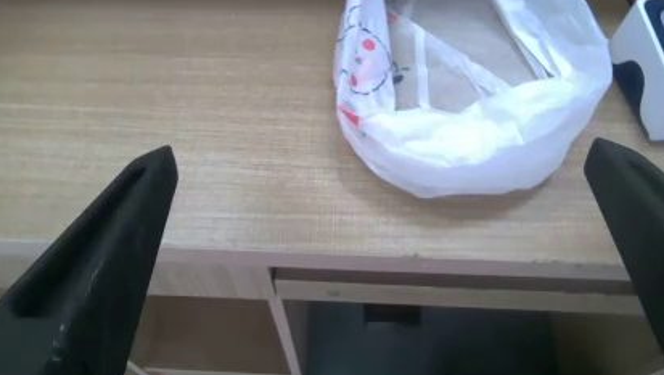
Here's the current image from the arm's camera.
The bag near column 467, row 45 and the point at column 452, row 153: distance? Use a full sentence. In the real scene, the bag near column 467, row 45 and the point at column 452, row 153 are separated by 7.2 in, point to point.
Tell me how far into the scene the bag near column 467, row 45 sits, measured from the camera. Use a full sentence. The distance between the lens and the bag near column 467, row 45 is 19.7 in.
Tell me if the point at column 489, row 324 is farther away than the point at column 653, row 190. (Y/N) Y
